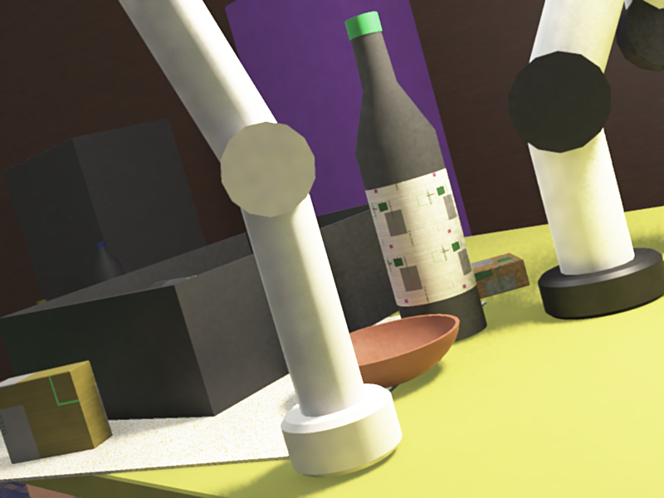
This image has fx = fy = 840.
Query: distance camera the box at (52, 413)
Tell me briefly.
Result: Somewhere near 0.739 metres.
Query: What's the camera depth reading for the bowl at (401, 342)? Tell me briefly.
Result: It's roughly 0.743 metres from the lens.
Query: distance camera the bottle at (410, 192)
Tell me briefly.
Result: Close to 0.735 metres.
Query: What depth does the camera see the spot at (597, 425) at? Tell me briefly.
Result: Close to 0.483 metres.
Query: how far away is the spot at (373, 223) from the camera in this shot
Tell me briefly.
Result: I'd say 0.946 metres.
